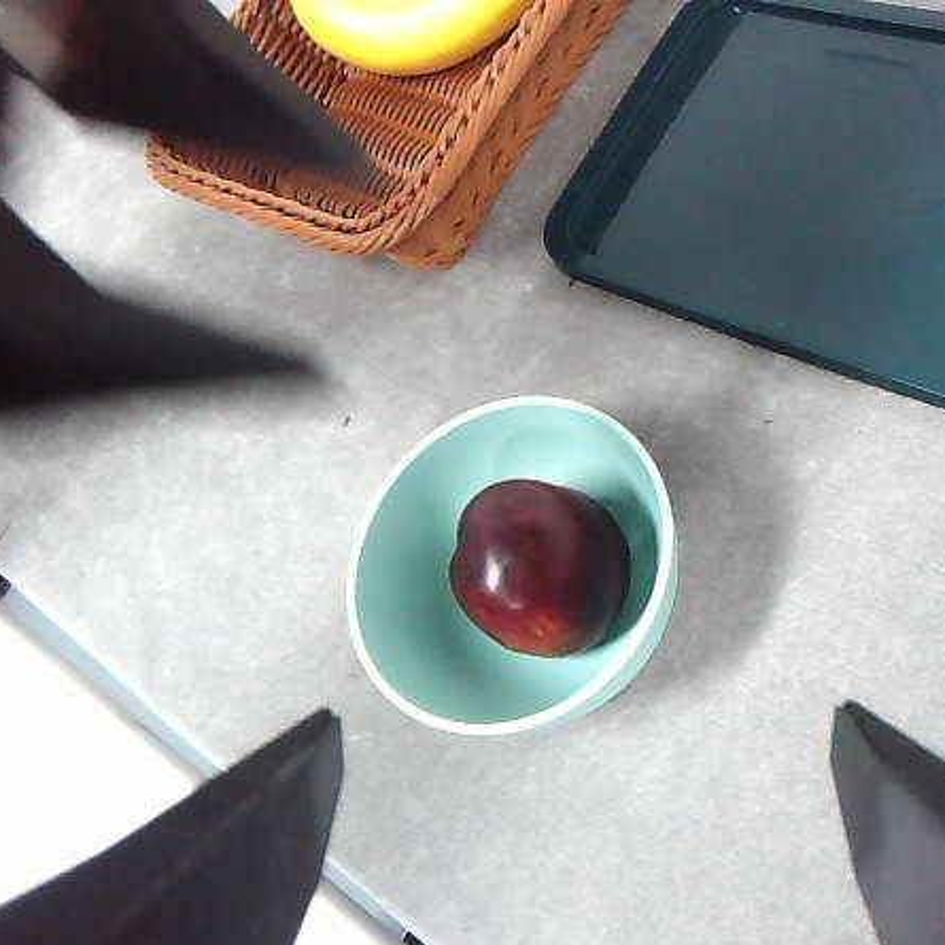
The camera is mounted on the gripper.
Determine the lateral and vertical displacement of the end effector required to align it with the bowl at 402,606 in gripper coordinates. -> 2.7 inches left and 3.5 inches down
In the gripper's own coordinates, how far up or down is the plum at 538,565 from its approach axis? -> 2.4 inches down
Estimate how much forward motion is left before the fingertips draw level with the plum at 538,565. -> 7.2 inches
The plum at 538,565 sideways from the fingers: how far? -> 0.6 inches left
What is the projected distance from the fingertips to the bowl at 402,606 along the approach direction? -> 8.3 inches
